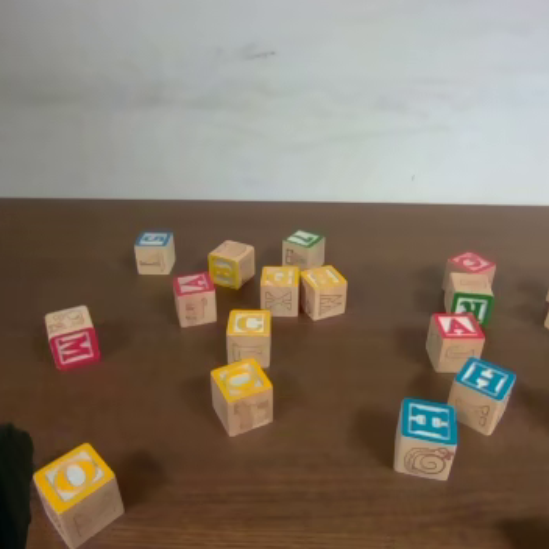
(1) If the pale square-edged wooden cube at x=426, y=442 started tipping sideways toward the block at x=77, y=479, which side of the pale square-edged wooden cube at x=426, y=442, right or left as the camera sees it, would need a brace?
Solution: left
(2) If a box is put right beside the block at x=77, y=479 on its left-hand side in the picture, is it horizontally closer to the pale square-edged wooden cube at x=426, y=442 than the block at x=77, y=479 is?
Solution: no
